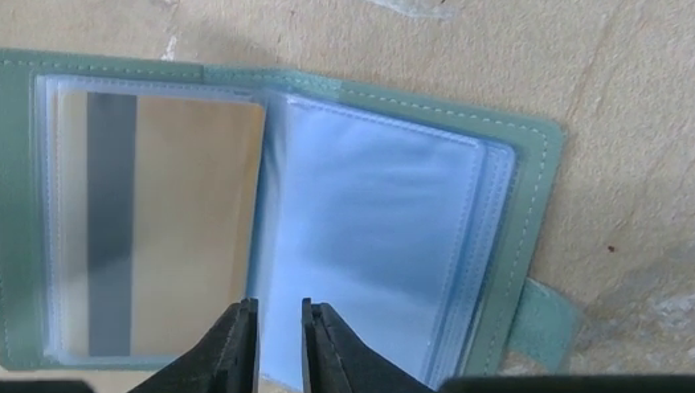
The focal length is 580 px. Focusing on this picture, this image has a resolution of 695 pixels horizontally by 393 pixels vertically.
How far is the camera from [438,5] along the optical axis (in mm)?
149

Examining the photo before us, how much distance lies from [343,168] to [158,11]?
8.1 cm

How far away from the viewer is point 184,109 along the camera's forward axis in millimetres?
151

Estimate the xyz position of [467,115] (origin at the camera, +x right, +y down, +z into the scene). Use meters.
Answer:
(0.031, -0.021, 0.153)

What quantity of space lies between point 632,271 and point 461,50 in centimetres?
6.9

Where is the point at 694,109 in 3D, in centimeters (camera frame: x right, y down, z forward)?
(7.7, -2.0, 13.5)

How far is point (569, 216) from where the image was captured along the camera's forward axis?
0.151m

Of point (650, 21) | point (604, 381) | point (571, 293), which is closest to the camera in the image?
point (604, 381)

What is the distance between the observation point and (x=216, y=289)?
17.6cm

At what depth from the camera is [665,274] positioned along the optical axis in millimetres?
147

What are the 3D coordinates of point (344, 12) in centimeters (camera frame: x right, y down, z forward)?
(-0.1, -5.1, 15.8)

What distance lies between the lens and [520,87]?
0.147 meters

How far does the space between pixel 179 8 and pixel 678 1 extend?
13.4 centimetres

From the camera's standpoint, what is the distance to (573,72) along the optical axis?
142 mm

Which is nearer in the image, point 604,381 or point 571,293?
point 604,381

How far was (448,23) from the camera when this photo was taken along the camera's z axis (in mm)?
149

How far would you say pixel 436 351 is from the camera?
0.168m

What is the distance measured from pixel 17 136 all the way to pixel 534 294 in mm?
142

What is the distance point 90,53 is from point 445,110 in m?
0.127

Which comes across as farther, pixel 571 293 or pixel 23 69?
pixel 571 293

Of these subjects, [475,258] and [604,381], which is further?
[475,258]

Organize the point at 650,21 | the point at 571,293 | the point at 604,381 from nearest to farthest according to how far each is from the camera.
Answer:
the point at 604,381
the point at 650,21
the point at 571,293
